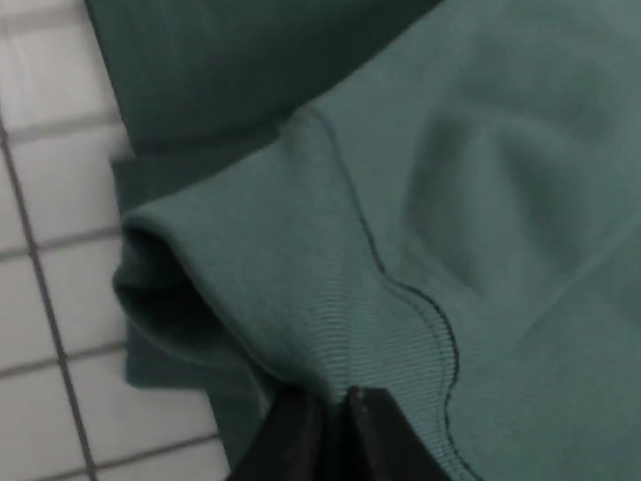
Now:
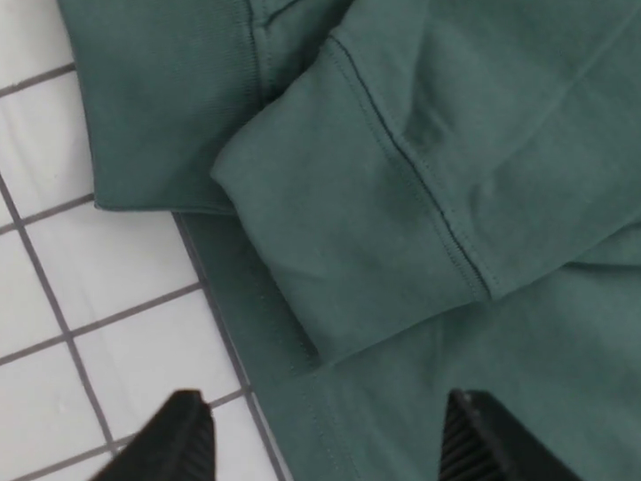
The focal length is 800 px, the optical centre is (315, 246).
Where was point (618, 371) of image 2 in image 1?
out of view
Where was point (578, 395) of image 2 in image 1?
out of view
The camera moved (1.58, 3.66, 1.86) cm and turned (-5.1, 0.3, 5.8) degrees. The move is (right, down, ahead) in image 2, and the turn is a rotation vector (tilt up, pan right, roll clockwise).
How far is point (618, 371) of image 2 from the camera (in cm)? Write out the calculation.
In image 1: out of view, so can't triangulate
Estimated depth ≈ 28.2 cm
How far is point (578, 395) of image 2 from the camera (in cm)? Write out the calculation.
In image 1: out of view, so can't triangulate
Estimated depth ≈ 28.2 cm
